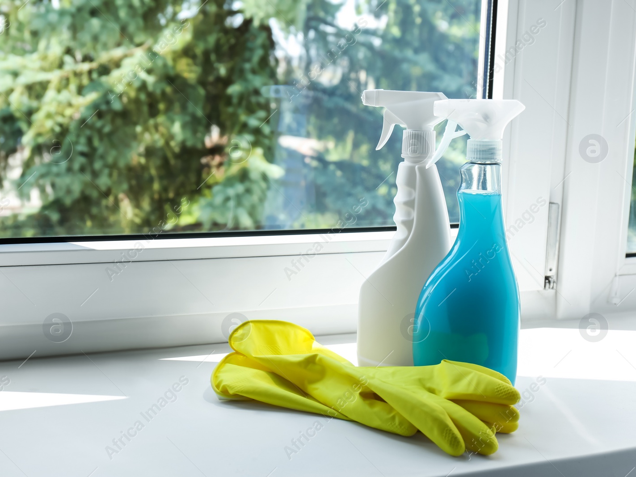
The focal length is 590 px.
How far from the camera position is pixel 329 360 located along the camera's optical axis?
582 millimetres

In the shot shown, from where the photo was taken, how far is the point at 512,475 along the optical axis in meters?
0.48

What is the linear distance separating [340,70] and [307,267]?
0.26 metres

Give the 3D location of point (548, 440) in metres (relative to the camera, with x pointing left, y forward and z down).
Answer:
(-0.21, 0.53, 0.18)

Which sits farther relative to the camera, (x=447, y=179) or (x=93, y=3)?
(x=447, y=179)

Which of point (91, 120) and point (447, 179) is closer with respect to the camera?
point (91, 120)

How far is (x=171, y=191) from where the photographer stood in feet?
2.49

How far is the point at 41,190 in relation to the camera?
0.72 meters

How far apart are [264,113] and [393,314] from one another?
1.06 ft

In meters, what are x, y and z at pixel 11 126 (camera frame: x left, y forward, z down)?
(0.36, 0.70, -0.13)

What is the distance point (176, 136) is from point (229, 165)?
0.07 meters

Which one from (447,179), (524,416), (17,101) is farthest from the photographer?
(447,179)

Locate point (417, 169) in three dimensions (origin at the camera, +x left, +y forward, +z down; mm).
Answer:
(-102, 607, -71)

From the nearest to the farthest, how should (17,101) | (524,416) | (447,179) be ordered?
1. (524,416)
2. (17,101)
3. (447,179)

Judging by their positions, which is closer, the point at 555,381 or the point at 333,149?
the point at 555,381

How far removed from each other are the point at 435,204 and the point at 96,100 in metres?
0.42

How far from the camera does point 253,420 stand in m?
0.56

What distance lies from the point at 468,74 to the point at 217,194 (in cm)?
39

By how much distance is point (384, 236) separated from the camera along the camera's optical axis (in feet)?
2.69

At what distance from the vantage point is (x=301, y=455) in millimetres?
502

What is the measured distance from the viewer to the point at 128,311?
73 centimetres

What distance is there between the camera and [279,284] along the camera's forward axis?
773 mm

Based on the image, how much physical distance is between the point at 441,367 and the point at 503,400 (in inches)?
2.5
